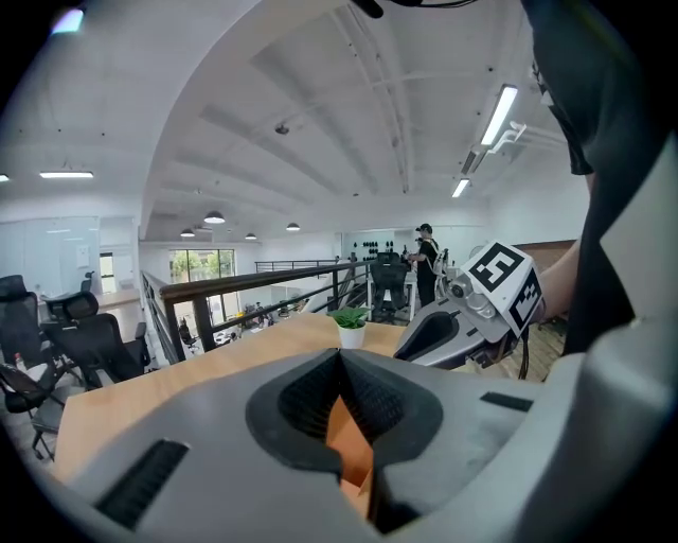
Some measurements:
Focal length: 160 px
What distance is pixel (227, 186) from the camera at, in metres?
4.03 m
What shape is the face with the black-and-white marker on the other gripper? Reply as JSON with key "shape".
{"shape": "square"}
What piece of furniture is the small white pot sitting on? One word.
table
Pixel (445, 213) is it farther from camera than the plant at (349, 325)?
yes
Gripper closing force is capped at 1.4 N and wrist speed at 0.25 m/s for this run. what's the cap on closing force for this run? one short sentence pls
The closing force is capped at 1.4 N.
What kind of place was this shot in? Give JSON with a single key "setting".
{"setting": "office"}
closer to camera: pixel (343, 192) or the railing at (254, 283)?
the railing at (254, 283)
